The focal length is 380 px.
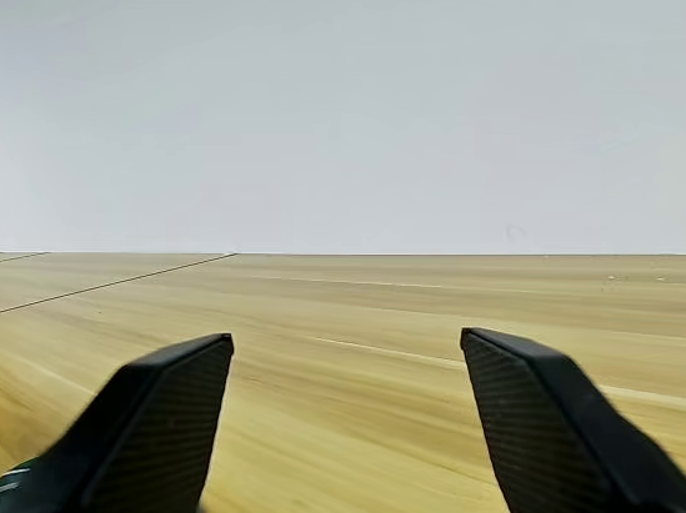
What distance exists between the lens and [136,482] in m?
0.060

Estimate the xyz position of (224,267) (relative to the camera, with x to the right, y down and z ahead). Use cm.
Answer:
(-25.3, 2.6, 82.7)

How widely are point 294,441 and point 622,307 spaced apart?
1.191ft

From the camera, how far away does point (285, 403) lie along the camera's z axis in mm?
308

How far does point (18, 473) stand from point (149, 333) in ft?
0.876

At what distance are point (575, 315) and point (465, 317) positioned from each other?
0.112 m

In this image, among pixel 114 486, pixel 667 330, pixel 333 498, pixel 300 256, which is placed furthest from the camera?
pixel 300 256

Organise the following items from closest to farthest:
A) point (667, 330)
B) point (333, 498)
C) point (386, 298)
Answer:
point (333, 498) → point (667, 330) → point (386, 298)

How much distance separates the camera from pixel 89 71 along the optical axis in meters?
0.961

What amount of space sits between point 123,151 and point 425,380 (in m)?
0.974

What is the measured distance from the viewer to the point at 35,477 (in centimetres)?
5.1

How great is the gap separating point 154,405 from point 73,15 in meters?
1.194

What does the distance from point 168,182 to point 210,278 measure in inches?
13.07

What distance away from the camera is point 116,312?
0.607 meters

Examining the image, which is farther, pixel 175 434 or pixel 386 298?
pixel 386 298

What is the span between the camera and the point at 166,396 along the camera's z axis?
69mm

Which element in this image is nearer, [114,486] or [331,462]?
[114,486]

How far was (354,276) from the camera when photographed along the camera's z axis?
0.654 metres

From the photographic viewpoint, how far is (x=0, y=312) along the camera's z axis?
687 mm

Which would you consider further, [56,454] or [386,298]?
[386,298]

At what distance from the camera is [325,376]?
13.38 inches

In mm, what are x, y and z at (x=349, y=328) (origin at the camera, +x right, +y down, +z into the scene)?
(7, 85, 437)

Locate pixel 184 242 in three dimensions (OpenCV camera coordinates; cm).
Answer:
(-39.9, -3.2, 98.8)
